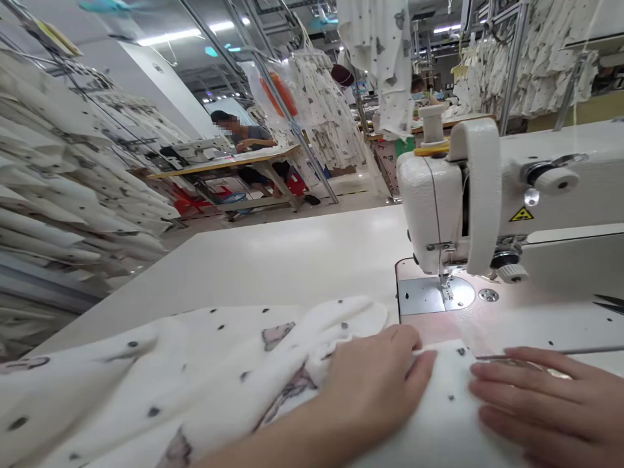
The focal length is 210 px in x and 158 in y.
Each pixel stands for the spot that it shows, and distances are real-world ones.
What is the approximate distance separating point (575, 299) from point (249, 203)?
93.40 inches

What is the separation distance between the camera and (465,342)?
0.168m

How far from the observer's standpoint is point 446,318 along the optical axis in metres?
0.198

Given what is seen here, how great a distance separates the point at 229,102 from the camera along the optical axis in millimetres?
3385

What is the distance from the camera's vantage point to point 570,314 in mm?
133

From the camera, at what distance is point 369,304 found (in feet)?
0.831

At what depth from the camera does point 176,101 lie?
4636 millimetres

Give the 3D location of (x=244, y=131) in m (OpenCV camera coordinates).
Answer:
(-0.575, -1.265, 2.315)

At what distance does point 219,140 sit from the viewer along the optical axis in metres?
2.131

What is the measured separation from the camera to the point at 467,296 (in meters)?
0.207

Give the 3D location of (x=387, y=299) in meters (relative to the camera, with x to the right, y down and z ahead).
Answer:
(0.093, 0.114, 0.256)

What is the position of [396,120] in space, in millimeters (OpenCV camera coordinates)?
(317, -597, 762)

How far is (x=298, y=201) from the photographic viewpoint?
249.1 centimetres

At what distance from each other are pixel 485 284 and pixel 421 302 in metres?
0.090
